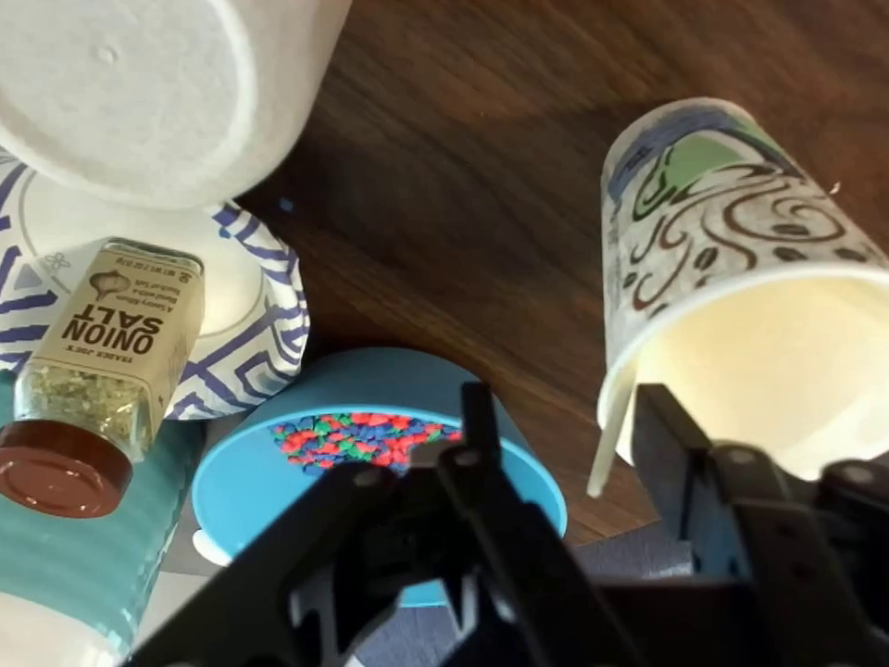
foreground pick, the cup vs the white container	the white container
the onion salt jar at (110, 370) to the white container at (115, 82) dist	0.138 meters
the onion salt jar span	0.118 meters
the onion salt jar depth value	0.250 meters
